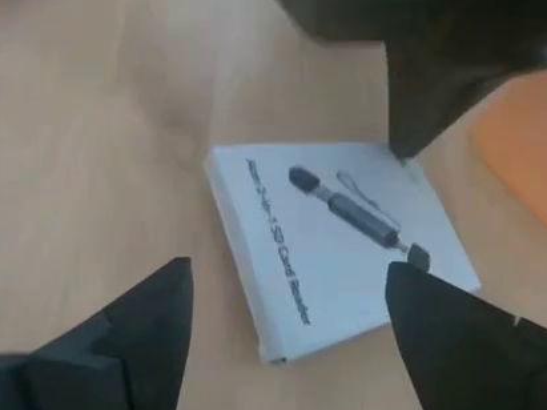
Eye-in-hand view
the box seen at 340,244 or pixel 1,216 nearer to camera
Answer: Pixel 1,216 is closest.
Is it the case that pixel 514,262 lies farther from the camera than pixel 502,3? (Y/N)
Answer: Y
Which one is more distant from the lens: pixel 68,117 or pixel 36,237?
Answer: I'd go with pixel 68,117.
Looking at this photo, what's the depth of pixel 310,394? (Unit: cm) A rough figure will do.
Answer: Somewhere near 17 cm.
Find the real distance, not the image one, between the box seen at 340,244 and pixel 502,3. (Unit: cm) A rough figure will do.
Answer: About 10 cm.
